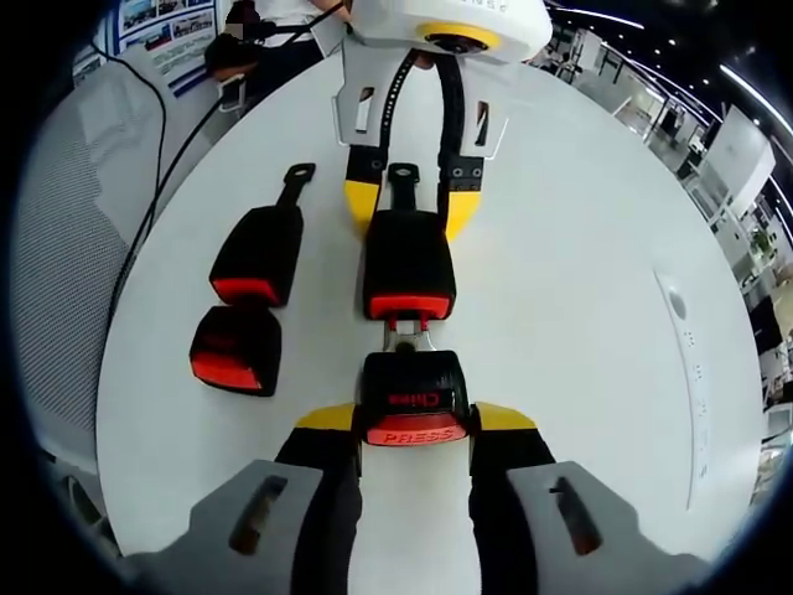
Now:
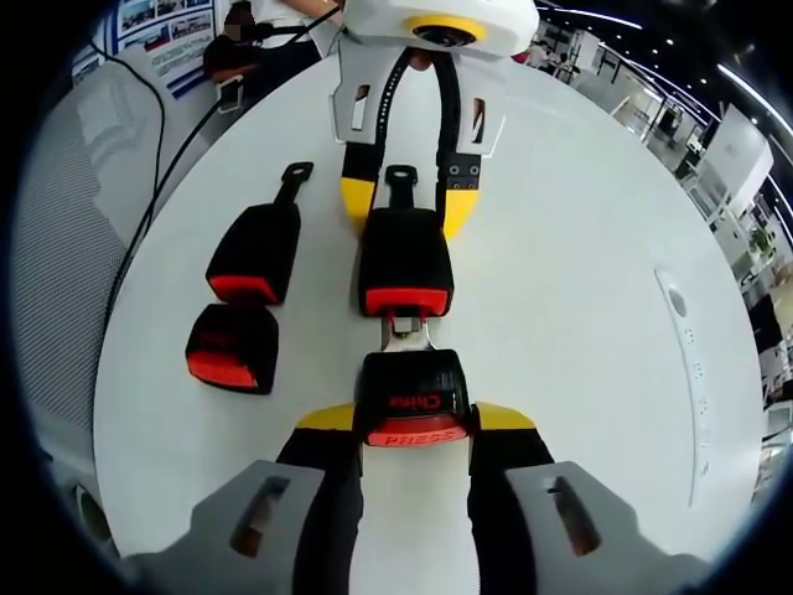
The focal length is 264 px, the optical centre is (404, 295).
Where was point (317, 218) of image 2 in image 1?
[320, 220]
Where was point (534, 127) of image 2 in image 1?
[536, 127]
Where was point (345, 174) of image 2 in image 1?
[348, 176]
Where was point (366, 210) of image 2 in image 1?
[370, 213]
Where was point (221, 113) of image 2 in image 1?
[222, 112]
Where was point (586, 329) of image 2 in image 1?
[586, 331]
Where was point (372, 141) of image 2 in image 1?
[376, 144]
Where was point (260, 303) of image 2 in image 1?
[264, 305]
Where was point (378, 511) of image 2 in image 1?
[377, 510]
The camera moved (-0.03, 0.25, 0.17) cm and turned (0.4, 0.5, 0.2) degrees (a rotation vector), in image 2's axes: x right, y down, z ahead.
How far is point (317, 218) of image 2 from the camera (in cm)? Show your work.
Same point in image 1: (320, 220)
Lens distortion: small
Without the rotation = (320, 220) rotated by (-0.4, -0.5, -0.2) degrees = (317, 222)
Shift in y = 222 - 218 = 4 px, too small to triangulate
Estimated depth ≈ 19.0 cm
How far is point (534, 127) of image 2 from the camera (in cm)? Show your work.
Same point in image 1: (536, 127)
Lens distortion: too large to triangulate
Estimated depth ≈ 32.5 cm
